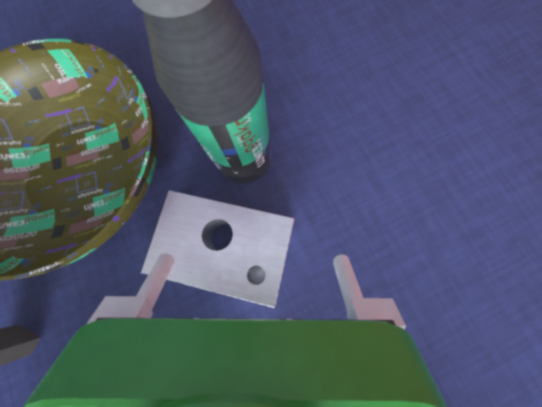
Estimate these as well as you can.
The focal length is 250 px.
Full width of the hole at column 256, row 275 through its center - 1.2 centimeters
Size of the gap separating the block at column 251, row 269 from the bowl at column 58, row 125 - 1.3 centimeters
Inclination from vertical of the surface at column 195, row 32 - 19 degrees
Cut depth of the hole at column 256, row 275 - 1.9 centimeters
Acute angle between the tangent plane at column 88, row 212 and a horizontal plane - 2 degrees
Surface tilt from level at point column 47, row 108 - 32 degrees
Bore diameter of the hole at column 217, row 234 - 2.1 centimeters
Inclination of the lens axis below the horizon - 77 degrees
